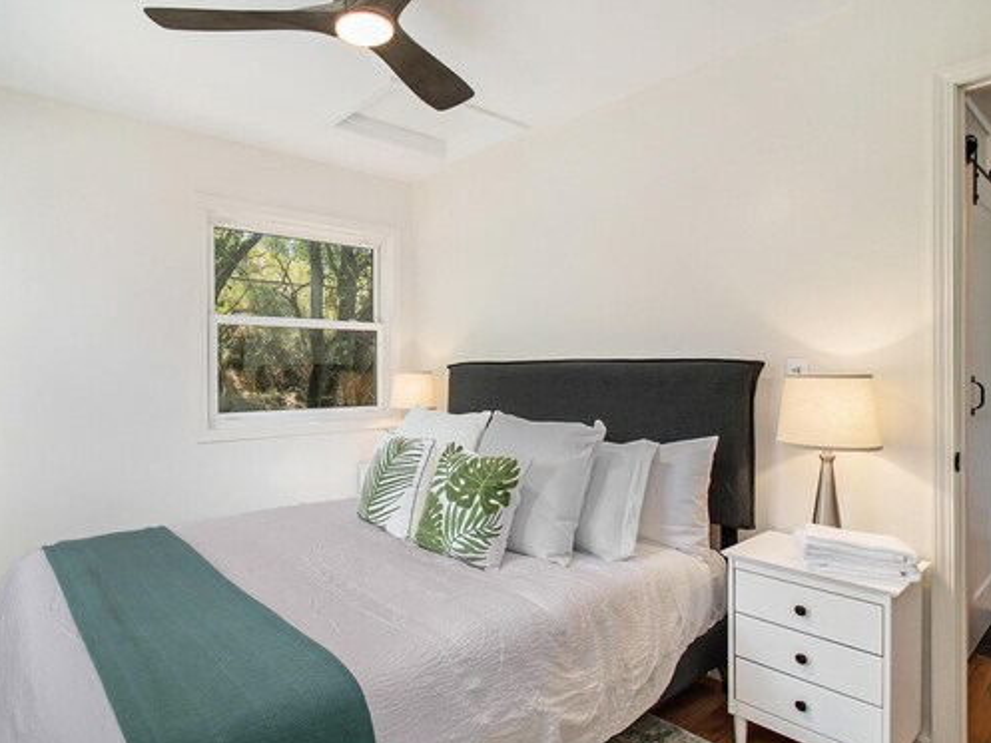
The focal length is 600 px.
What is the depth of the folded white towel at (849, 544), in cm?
185.7
